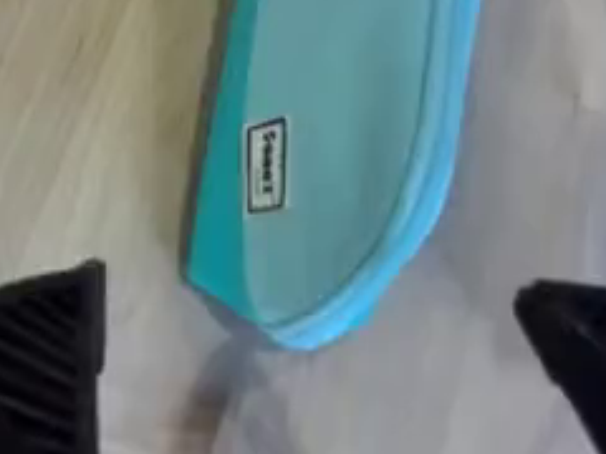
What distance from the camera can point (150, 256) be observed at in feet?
1.116

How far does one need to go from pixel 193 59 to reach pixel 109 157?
5.9cm

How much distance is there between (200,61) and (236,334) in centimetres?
11.3

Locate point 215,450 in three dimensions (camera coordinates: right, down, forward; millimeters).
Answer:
(-31, 81, 332)

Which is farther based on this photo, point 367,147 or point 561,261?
point 561,261

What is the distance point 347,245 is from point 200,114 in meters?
0.103

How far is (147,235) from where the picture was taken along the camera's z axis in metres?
0.342

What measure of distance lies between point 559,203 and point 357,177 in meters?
0.179

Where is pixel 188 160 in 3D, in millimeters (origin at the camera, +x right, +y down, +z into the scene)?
(-45, -26, 360)

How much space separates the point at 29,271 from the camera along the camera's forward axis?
315mm

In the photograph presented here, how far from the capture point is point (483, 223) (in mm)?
424

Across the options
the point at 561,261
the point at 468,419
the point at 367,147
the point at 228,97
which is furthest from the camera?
the point at 561,261

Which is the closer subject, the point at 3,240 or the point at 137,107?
the point at 3,240

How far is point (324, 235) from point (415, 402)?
10.9 centimetres

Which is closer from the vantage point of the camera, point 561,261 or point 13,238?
point 13,238

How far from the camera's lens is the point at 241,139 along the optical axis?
330mm

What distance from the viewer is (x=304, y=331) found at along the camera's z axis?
0.306 metres

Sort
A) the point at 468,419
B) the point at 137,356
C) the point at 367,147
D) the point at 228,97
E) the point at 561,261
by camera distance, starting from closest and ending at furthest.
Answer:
1. the point at 367,147
2. the point at 137,356
3. the point at 228,97
4. the point at 468,419
5. the point at 561,261

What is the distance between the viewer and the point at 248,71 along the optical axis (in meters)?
0.339

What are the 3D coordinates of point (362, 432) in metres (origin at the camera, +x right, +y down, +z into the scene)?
(0.022, 0.079, 0.364)

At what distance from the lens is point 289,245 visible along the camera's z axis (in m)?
0.311

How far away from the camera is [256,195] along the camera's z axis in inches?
12.62

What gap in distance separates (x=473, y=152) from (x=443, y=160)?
14.8 cm
